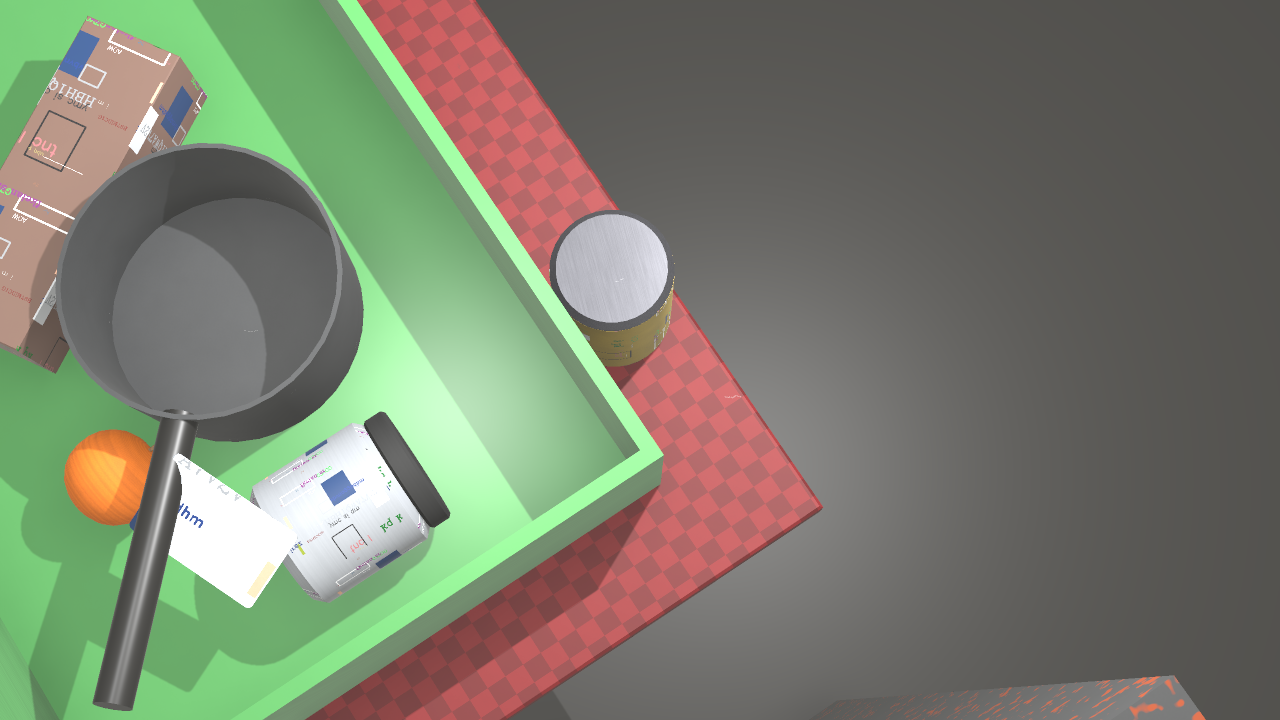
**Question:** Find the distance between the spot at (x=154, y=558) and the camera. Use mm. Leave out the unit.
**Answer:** 932

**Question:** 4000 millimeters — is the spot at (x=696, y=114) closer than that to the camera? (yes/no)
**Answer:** yes

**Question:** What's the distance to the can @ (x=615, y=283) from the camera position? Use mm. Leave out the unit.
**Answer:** 968

